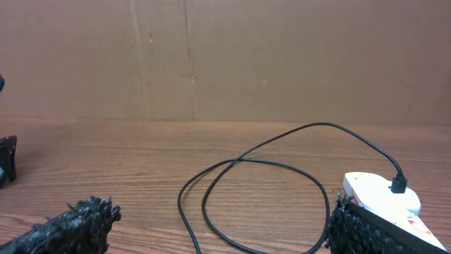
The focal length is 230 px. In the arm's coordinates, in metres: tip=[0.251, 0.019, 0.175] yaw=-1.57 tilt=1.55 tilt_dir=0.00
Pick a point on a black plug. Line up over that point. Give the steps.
Black plug: at (399, 180)
Going straight down, the gripper lands: below the image
Offset right in the image ≈ 0.209 m
Offset up in the image ≈ 0.150 m
Image right, in the arm's axes = (cos(yaw), sin(yaw)) = (cos(-1.57), sin(-1.57)) = (0.001, -1.000)
Image up, in the arm's axes = (-sin(yaw), cos(yaw)) = (1.000, 0.001)
Move = offset right × image right + offset up × image up = 0.209 × (0.001, -1.000) + 0.150 × (1.000, 0.001) = (0.150, -0.209) m
New position = tip + move = (0.251, 0.019) + (0.150, -0.209) = (0.401, -0.190) m
Length of the move = √(0.150² + (-0.209)²) = 0.257 m
Lined up to begin with (within 0.02 m)? 0.257 ≥ 0.02, so no
